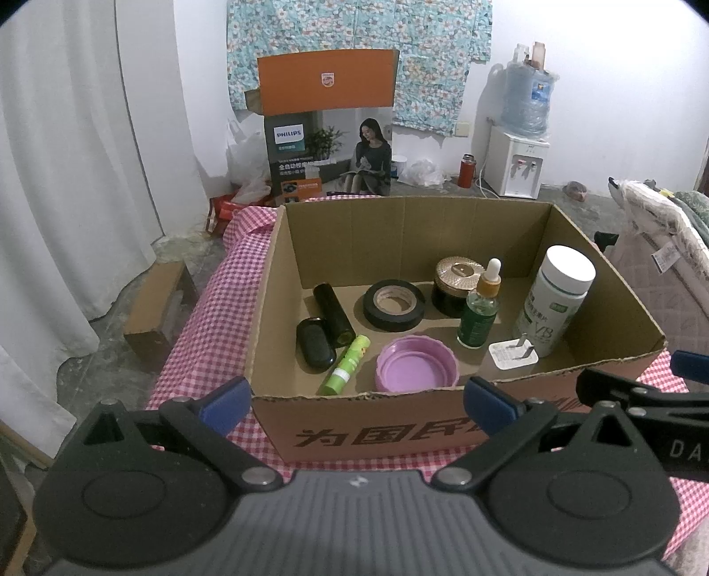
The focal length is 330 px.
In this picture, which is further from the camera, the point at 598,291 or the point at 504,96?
the point at 504,96

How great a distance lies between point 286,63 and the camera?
2.738 feet

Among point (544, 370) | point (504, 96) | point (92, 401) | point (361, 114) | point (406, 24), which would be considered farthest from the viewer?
point (504, 96)

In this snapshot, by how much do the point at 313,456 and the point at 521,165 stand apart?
1.794 meters

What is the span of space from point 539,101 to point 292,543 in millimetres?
1856

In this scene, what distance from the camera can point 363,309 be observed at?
359mm

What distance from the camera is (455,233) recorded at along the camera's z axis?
0.362 meters

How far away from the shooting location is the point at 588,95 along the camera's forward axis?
52.17 inches

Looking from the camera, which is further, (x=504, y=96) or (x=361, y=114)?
(x=504, y=96)

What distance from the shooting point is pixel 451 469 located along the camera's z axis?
0.061 m

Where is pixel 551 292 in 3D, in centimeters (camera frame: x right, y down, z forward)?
(16.9, -0.9, 25.8)

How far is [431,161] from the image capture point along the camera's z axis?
1.777 meters

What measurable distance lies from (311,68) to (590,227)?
1.561 meters

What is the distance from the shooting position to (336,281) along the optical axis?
0.392 meters

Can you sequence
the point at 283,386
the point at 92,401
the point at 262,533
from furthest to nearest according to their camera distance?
the point at 92,401, the point at 283,386, the point at 262,533

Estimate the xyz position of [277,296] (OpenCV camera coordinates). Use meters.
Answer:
(-0.068, -0.004, 0.270)

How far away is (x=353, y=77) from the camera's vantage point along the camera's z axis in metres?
0.910

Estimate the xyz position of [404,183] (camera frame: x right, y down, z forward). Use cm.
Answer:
(24.9, -65.3, 174.1)

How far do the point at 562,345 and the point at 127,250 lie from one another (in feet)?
4.709

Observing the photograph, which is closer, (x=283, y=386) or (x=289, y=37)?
(x=283, y=386)

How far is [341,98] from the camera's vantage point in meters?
0.960

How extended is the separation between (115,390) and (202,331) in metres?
0.783

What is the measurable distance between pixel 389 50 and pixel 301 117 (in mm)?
378
